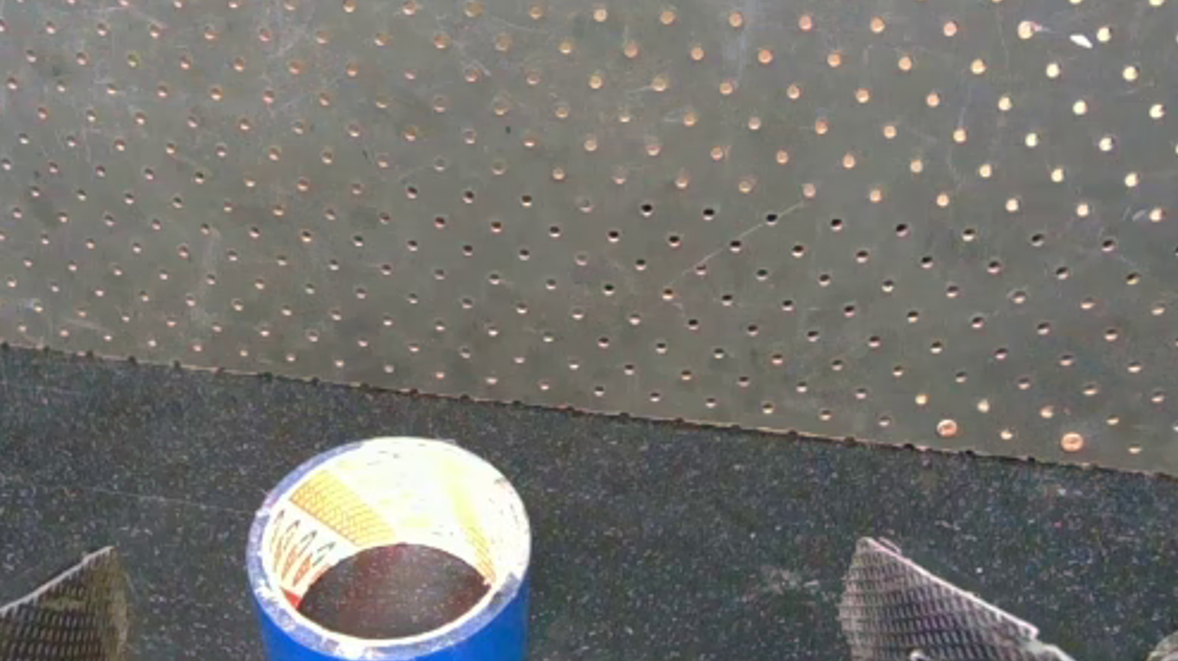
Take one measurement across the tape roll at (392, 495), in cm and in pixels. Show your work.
Actual span ≈ 7.9 cm
Edge pixels: (251, 587), (525, 587)
Span in pixels = 525 − 251 = 274 px
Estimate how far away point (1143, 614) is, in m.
0.270
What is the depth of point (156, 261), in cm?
38.8
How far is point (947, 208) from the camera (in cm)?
30.5
